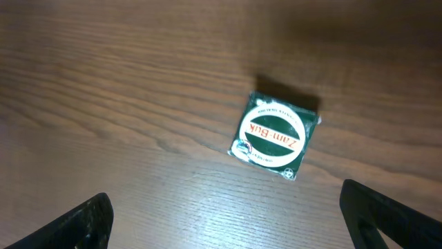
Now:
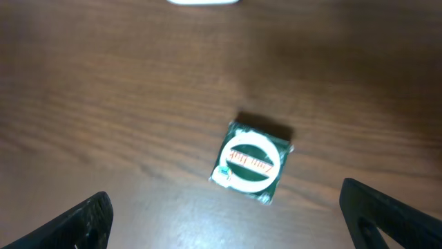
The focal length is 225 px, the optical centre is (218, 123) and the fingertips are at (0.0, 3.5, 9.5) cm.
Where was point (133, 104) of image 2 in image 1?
[147, 76]
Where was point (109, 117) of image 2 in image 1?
[123, 90]
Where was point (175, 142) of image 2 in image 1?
[191, 115]
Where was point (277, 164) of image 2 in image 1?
[302, 138]
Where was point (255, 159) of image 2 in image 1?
[277, 132]
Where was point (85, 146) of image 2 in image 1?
[100, 121]
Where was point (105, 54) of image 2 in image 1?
[116, 24]
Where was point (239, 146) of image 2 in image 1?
[260, 118]
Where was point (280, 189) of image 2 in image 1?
[305, 165]
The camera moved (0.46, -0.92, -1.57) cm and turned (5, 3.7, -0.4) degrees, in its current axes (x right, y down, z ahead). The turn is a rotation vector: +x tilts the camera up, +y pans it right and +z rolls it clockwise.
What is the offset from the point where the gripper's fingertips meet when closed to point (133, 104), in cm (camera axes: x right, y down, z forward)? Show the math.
Match in image 1: (147, 76)
Lens distortion: small
Corrected for the turn = (147, 76) rotated by (-5, -3.7, 0.4) degrees = (132, 95)
Disparity in y = 95 - 104 = -9 px, too small to triangulate
Depth by eye ≈ 26.3 cm
Right of the camera = (x - centre x) × depth / focal length = (133 - 218) × 26.3 / 225 = -9.9 cm
Down from the camera = (y - centre y) × depth / focal length = (104 - 123) × 26.3 / 225 = -2.2 cm
From the fingertips = (right, down, depth) - fingertips = (-9.9, -2.2, 26.3) - (0.0, 3.5, 9.5) = (-9.9, -5.7, 16.8) cm
If I closed now, would that point be between the fingertips? no
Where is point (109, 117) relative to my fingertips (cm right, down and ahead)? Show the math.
Match in image 1: (123, 90)
Lens distortion: small
Corrected for the turn = (123, 90) rotated by (-5, -3.7, 0.4) degrees = (107, 108)
Disparity in y = 108 - 117 = -9 px, too small to triangulate
Depth by eye ≈ 26.8 cm
Right of the camera = (x - centre x) × depth / focal length = (109 - 218) × 26.8 / 225 = -13.0 cm
Down from the camera = (y - centre y) × depth / focal length = (117 - 123) × 26.8 / 225 = -0.7 cm
From the fingertips = (right, down, depth) - fingertips = (-13.0, -0.7, 26.8) - (0.0, 3.5, 9.5) = (-13.0, -4.2, 17.3) cm
If I closed now, would that point be between the fingertips? no
